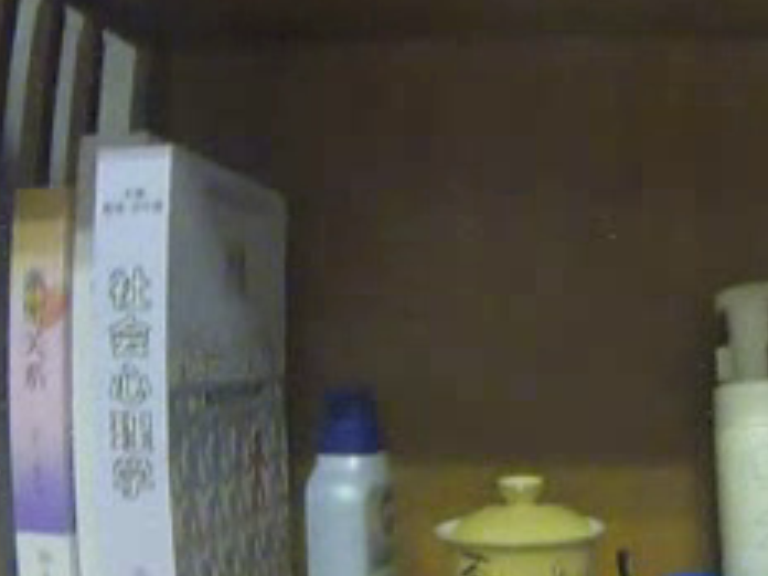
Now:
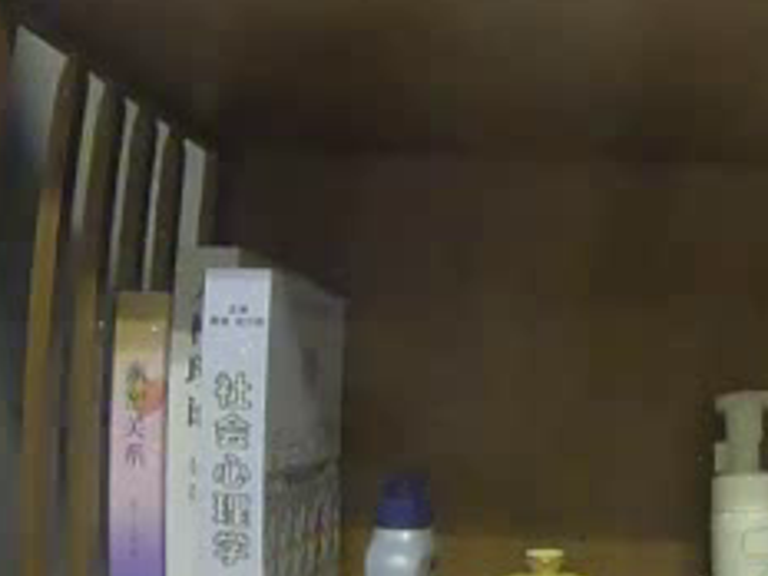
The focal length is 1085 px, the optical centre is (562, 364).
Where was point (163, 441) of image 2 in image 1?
[67, 359]
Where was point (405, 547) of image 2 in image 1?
[352, 476]
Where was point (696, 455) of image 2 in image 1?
[696, 363]
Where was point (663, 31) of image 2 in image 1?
out of view
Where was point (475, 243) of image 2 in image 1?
[435, 132]
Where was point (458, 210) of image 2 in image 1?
[415, 97]
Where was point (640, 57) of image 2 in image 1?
out of view
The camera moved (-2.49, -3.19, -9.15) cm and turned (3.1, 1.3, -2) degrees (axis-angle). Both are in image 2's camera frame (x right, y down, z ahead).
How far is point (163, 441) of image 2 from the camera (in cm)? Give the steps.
In image 1: (67, 359)
Lens distortion: too large to triangulate
Depth by eye ≈ 52.9 cm
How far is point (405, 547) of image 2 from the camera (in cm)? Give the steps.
In image 1: (352, 476)
Lens distortion: too large to triangulate
Depth by eye ≈ 56.3 cm
